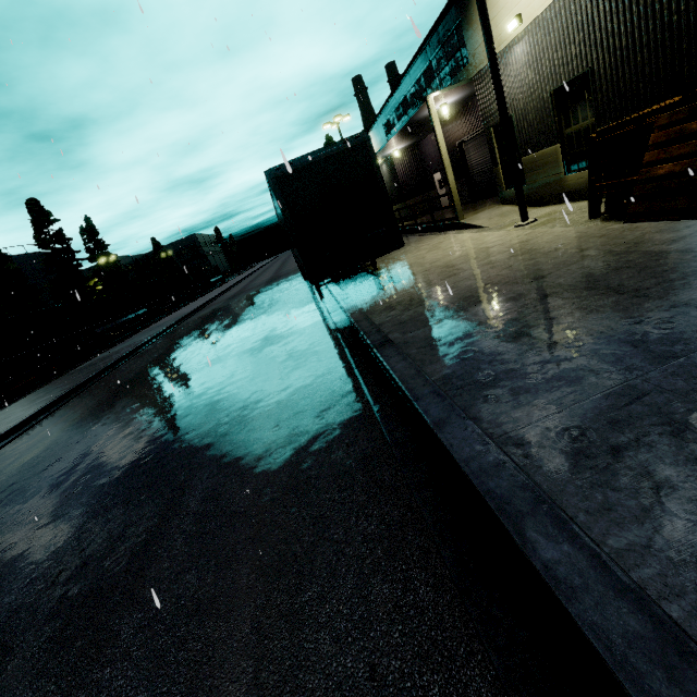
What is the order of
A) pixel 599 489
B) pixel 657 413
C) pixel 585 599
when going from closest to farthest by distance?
1. pixel 585 599
2. pixel 599 489
3. pixel 657 413

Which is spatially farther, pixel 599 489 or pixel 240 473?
pixel 240 473

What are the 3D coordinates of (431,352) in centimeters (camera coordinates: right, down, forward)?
(110, 5, 461)

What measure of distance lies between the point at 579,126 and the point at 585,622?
13.2 metres

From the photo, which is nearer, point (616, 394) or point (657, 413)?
point (657, 413)

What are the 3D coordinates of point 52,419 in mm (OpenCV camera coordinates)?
(-9724, 2346, 11461)

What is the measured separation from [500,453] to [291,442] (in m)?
2.63

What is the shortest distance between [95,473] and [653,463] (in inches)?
290

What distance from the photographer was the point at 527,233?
8.85 m

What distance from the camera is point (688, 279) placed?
3832mm

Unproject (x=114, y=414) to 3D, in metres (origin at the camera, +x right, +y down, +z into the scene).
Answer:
(-6.06, 1.71, 9.04)

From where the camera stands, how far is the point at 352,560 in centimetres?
254

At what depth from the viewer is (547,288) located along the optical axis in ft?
16.8

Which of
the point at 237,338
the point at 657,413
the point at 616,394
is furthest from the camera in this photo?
the point at 237,338

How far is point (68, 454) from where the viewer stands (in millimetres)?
7418

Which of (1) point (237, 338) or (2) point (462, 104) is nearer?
(1) point (237, 338)

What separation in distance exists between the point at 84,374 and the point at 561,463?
21400mm

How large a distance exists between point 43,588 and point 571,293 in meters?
6.99

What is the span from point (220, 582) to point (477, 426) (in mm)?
2454

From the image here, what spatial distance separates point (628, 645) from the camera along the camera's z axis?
1391mm

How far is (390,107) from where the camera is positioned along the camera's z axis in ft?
73.9

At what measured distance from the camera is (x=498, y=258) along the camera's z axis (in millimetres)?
7699

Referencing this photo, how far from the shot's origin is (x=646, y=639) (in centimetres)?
139
